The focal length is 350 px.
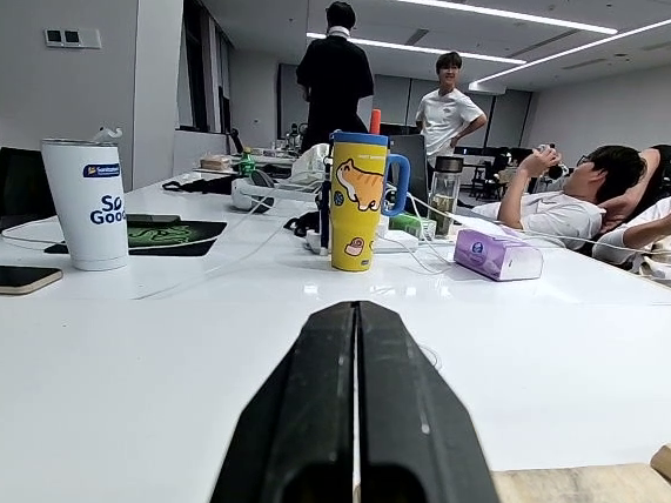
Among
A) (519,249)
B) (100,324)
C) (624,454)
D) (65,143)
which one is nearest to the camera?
(624,454)

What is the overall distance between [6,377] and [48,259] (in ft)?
1.07

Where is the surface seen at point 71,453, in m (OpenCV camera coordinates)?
(-0.161, 0.122, 0.211)

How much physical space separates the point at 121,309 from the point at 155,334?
79 millimetres

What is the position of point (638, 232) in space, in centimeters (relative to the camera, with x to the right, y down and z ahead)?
(85.9, -5.5, 98.2)

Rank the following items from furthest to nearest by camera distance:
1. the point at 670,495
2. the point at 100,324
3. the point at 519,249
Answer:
the point at 519,249 > the point at 100,324 > the point at 670,495

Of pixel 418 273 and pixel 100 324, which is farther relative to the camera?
pixel 418 273

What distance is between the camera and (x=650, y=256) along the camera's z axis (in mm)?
1036

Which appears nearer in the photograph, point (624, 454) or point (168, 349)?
point (624, 454)

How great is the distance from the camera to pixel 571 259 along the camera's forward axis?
0.73 meters

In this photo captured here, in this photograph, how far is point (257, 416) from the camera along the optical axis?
0.06 meters

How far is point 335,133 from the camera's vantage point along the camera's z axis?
1.820ft

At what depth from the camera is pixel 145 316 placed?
0.39 meters

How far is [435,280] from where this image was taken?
1.860 feet

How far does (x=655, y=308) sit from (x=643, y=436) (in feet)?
1.12

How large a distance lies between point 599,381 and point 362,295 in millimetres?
279

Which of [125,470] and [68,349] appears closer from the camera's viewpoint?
[125,470]

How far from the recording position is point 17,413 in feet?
0.79

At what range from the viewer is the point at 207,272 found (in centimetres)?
54.1

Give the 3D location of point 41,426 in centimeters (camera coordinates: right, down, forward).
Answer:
(-19.4, 11.5, 23.2)

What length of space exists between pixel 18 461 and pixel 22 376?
0.327 feet

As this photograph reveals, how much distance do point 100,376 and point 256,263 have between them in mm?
325

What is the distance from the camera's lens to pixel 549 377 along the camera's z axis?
310 mm
